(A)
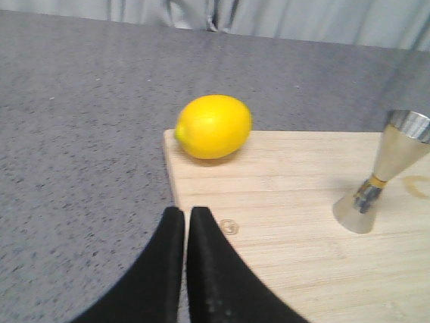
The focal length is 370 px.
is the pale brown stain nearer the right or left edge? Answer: right
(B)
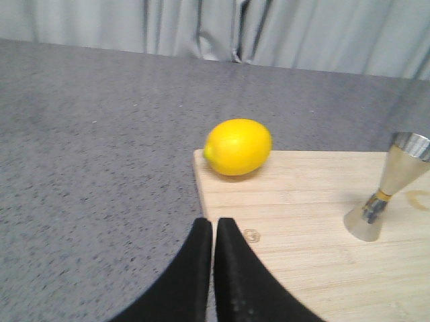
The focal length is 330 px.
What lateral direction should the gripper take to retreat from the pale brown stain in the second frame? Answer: left
